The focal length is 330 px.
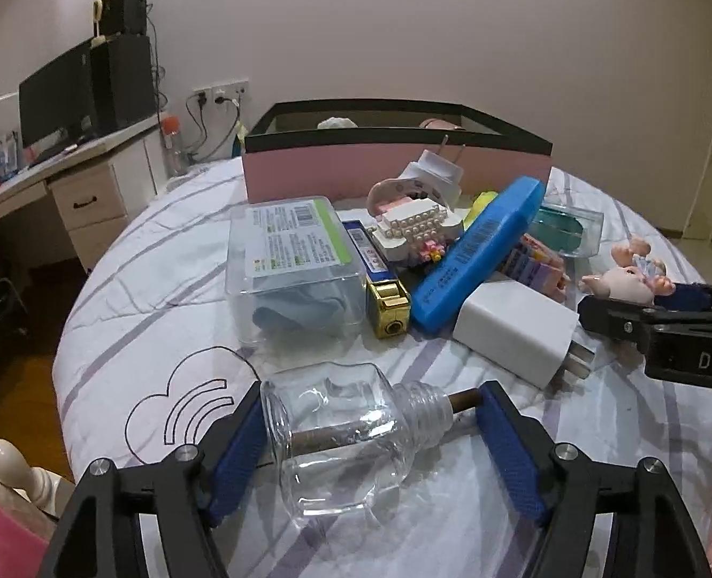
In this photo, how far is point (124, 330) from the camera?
142 mm

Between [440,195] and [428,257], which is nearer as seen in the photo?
[428,257]

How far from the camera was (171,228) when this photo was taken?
8.91 inches

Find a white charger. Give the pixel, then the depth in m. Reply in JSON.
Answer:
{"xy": [515, 332], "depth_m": 0.119}

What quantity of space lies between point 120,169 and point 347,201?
964 millimetres

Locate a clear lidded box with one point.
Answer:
(289, 262)

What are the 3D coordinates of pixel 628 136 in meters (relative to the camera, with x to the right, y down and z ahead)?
(1.683, -0.982, 1.364)

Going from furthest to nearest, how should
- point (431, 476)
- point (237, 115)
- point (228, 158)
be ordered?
point (228, 158) > point (237, 115) > point (431, 476)

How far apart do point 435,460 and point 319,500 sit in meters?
0.04

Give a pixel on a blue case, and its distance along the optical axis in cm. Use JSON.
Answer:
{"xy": [477, 251], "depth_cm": 14.5}

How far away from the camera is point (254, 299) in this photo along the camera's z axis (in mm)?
129

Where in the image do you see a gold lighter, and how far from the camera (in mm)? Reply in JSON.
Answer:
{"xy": [389, 305], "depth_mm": 135}

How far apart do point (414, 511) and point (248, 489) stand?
5.3 cm

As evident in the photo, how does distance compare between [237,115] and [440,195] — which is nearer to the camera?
[440,195]

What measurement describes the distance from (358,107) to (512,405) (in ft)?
1.46

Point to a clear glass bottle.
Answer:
[338, 438]

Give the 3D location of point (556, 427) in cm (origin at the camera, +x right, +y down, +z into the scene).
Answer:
(7.6, 5.3, 10.1)

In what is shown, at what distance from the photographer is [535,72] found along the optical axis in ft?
3.82

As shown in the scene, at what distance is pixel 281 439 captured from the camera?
9.5 cm

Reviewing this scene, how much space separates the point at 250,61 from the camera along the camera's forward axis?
1047 millimetres

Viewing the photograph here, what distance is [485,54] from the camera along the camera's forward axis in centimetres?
111.3

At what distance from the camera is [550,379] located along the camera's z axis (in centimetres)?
11.2
